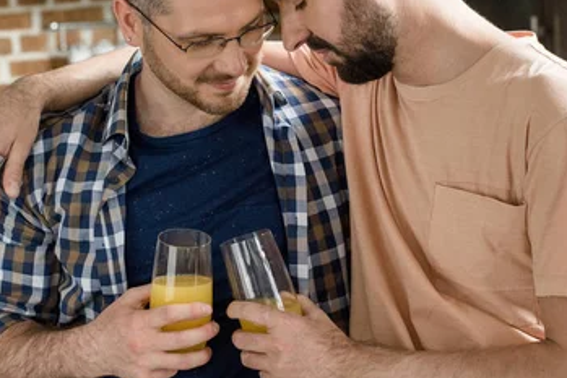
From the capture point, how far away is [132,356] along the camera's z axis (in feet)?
6.25

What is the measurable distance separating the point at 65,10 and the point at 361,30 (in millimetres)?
3265

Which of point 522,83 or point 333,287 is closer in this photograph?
point 522,83

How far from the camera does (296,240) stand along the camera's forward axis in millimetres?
2120

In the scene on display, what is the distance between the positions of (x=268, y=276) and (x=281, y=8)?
0.45m

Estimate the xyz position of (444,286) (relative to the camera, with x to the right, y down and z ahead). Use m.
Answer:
(0.24, 0.14, 1.94)

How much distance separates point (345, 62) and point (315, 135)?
0.25 m

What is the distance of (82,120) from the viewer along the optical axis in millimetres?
2227

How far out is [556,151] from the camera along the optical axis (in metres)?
1.74

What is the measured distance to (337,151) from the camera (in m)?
2.22

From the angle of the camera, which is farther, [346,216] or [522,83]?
[346,216]

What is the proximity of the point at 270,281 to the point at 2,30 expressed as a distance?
11.0 feet

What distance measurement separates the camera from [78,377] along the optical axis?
2060mm

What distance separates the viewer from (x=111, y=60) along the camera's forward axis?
2.45 metres

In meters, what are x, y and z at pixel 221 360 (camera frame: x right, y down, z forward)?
(-0.10, 0.28, 2.11)

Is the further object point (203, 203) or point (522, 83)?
point (203, 203)

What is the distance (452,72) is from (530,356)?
43 cm

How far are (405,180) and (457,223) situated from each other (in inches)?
4.9

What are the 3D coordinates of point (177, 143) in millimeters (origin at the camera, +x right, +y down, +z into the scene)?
(-178, -77, 2200)

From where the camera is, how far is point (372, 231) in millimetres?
2029

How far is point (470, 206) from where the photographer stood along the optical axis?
1860 mm
